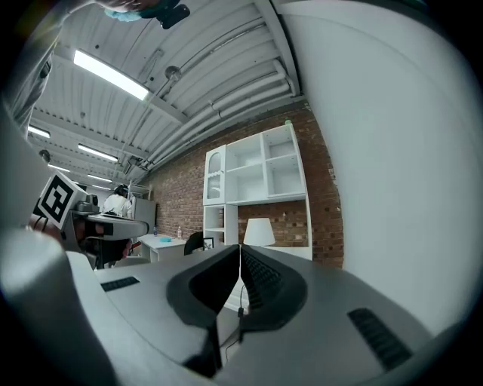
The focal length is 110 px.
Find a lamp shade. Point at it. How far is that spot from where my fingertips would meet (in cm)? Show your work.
Where the fingertips would meet: at (235, 244), depth ≈ 10.7 cm
Lamp shade: at (259, 234), depth ≈ 68.3 cm
Ahead = object depth − fingertip depth = 68.3 − 10.7 = 57.6 cm
Right of the fingertips ≈ 11.4 cm
Down from the fingertips ≈ 21.4 cm
Straight-line distance = √(ahead² + right² + down²) = √(57.6² + 11.4² + 21.4²) = 62.5 cm
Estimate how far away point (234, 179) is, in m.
1.238
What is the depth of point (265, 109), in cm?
139.4
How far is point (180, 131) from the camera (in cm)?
163.9
